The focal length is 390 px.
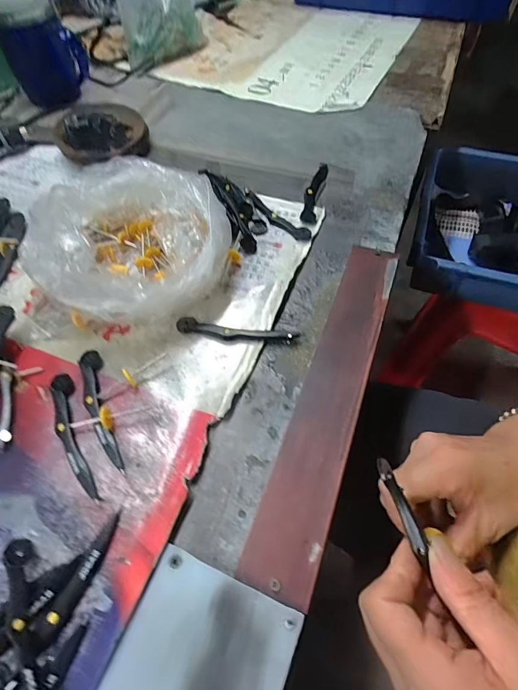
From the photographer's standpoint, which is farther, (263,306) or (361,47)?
(361,47)

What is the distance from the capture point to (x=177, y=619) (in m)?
0.237

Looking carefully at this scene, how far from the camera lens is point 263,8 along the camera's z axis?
2.562 ft

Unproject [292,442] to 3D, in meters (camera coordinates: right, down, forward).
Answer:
(0.026, 0.076, 0.301)

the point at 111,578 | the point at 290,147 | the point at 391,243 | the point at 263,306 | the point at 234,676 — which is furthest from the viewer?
the point at 290,147

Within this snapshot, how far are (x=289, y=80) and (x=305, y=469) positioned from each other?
60.3cm

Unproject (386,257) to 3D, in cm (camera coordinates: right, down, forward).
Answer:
(13.0, -8.9, 39.7)

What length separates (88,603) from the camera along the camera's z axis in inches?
9.73

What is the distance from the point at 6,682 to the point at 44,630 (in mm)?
27

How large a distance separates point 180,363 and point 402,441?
0.941 feet

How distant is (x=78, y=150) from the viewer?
48.9cm

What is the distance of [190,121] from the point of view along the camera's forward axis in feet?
1.839

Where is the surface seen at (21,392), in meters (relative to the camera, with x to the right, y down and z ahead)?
(-0.202, 0.040, 0.332)

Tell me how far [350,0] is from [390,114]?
1.248 feet

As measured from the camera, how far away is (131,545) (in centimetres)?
26.4

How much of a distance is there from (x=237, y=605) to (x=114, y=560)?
3.42 inches

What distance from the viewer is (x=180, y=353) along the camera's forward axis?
0.347m

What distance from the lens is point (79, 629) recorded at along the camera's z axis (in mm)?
239

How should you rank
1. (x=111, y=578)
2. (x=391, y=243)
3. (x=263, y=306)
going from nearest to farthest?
(x=111, y=578) < (x=263, y=306) < (x=391, y=243)

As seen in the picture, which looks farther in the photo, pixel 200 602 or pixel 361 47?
pixel 361 47

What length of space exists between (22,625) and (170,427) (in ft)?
0.477

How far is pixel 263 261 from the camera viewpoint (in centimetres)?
40.4

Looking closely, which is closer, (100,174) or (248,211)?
(100,174)
